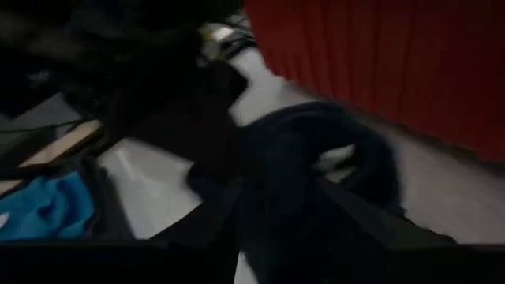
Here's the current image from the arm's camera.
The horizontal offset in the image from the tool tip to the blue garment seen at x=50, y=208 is 30 centimetres to the left.
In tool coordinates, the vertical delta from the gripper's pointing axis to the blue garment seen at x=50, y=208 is 16 centimetres down.
